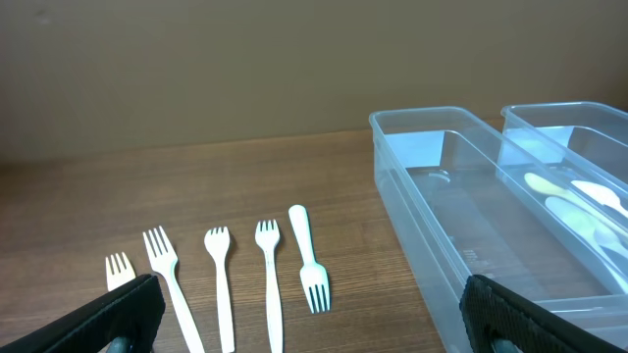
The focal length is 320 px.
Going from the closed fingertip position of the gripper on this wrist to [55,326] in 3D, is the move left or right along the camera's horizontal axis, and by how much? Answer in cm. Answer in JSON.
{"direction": "left", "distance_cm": 5.1}

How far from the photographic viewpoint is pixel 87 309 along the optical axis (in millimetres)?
69

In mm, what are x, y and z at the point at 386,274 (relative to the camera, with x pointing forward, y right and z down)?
(321, 72, 97)

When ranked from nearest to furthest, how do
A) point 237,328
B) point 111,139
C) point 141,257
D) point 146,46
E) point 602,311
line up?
point 602,311 → point 237,328 → point 141,257 → point 146,46 → point 111,139

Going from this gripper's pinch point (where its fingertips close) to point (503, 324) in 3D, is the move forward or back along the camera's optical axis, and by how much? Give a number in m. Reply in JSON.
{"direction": "back", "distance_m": 0.020}

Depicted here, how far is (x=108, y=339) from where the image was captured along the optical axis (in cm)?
7.2

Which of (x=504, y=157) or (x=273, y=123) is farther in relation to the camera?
(x=273, y=123)

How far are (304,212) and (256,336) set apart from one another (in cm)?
17.0

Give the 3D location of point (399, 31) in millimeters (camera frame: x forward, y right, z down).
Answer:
(546, 147, -252)

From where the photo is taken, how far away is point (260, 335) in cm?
27.1

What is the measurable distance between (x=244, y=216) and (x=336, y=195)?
0.13m

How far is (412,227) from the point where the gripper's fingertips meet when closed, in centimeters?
22.1

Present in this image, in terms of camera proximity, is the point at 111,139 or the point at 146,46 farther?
the point at 111,139

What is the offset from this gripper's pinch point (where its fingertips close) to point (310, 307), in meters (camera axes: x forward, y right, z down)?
(0.195, -0.003, 0.085)

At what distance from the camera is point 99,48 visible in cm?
51.6

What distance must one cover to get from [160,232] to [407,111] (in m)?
0.36

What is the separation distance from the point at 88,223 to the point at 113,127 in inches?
9.44

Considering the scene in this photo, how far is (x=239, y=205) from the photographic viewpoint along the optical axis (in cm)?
43.6

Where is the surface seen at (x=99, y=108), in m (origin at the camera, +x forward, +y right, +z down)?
(0.569, -0.387, -0.125)

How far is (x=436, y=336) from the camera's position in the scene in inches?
10.24

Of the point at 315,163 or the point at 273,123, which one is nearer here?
the point at 315,163

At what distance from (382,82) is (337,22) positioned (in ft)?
0.45

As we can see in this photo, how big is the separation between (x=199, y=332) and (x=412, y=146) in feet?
1.14

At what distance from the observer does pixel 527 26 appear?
0.56 meters

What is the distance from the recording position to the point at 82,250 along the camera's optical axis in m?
0.38

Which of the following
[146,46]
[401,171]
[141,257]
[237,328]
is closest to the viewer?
[237,328]

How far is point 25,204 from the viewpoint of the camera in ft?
1.55
